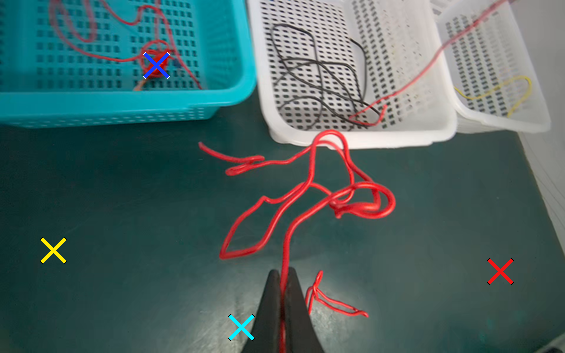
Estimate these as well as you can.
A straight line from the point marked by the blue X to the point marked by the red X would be 65.3 cm long.
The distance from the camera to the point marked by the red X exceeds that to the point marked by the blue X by 12.3 cm.
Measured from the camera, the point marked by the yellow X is 19.1 cm away.
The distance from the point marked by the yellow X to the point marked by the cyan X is 20.3 cm.
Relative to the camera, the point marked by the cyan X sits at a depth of 22.5 cm.
